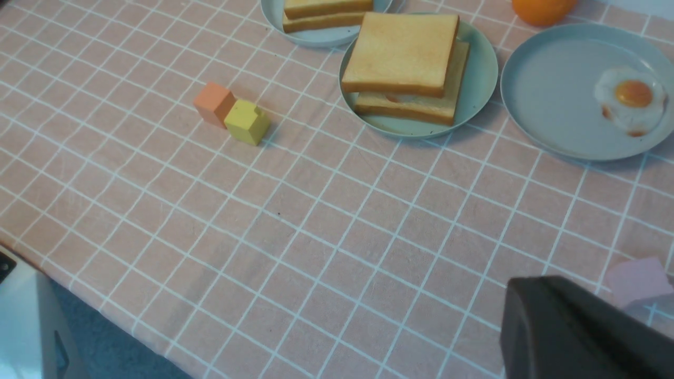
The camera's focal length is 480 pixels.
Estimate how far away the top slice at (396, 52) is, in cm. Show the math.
True size: about 11.4 cm
Endpoints: (353, 50), (450, 56)
Size in pixels = sqrt((450 - 353)^2 + (56 - 50)^2) = 97 px
Distance from the camera = focal length * true size / size in pixels = 480 * 11.4 / 97 = 56.4 cm
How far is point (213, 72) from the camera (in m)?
0.64
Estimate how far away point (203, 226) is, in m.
0.54
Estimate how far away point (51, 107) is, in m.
0.65
